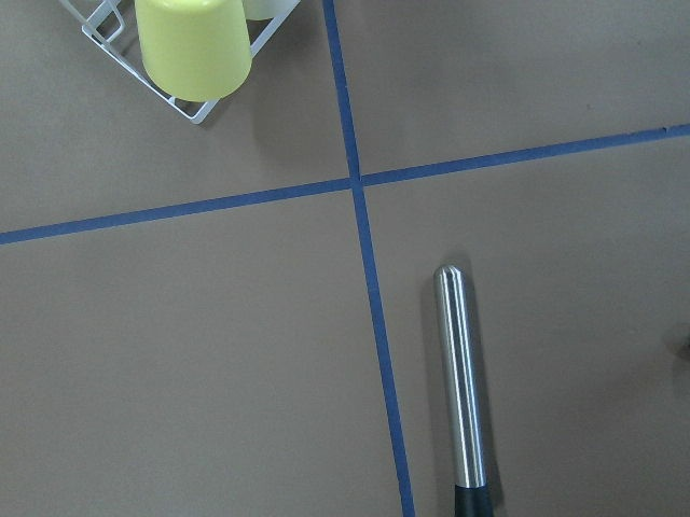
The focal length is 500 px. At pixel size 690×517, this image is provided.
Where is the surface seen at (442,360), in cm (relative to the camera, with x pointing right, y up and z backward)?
(7.9, -8.0, -40.6)

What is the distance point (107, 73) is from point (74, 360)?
250 millimetres

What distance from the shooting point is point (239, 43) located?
32.4 cm

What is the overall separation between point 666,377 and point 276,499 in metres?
0.334

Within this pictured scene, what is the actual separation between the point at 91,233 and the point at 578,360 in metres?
0.423

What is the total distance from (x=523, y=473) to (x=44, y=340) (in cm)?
41.4

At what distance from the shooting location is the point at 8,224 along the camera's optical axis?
17.07 inches

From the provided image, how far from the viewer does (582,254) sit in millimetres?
416

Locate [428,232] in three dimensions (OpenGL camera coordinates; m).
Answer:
(0.070, 0.025, -0.422)

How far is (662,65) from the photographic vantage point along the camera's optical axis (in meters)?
0.424

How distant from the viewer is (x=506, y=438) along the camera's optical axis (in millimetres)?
408

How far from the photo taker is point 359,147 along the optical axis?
428 millimetres

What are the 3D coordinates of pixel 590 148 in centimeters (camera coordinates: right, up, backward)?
(20.6, 9.5, -42.1)

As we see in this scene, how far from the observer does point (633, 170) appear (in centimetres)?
41.9

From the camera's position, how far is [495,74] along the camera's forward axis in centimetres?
42.8

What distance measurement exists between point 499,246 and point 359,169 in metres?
0.134

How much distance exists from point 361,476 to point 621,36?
0.432 metres

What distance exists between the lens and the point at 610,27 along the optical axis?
1.403ft
